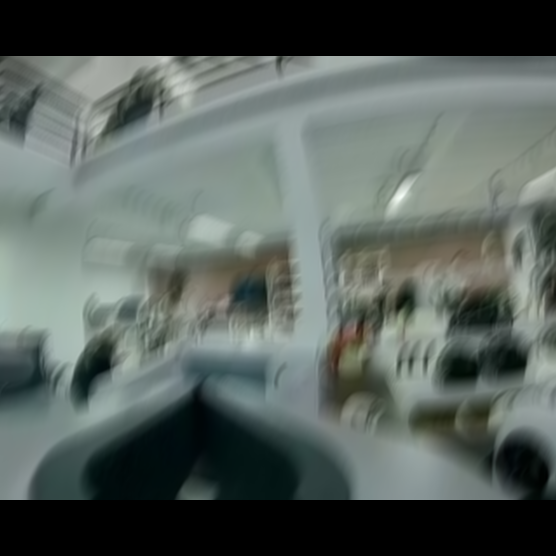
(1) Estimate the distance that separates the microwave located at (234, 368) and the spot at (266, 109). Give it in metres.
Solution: roughly 1.85 m
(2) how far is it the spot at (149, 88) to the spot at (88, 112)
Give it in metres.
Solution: Roughly 0.94 m in a straight line.
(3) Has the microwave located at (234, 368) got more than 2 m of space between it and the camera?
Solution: no
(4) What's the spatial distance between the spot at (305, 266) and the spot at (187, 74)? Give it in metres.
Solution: My estimate is 2.25 m.
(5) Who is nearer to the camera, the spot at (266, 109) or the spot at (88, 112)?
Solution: It looks like the spot at (266, 109) is nearer.
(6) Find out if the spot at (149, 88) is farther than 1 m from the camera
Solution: yes
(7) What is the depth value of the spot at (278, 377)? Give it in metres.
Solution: Approximately 0.72 m.
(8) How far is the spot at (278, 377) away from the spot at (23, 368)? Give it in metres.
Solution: 0.66 m or so.
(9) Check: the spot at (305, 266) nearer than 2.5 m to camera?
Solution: yes
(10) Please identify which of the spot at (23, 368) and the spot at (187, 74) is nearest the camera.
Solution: The closer one is the spot at (23, 368).
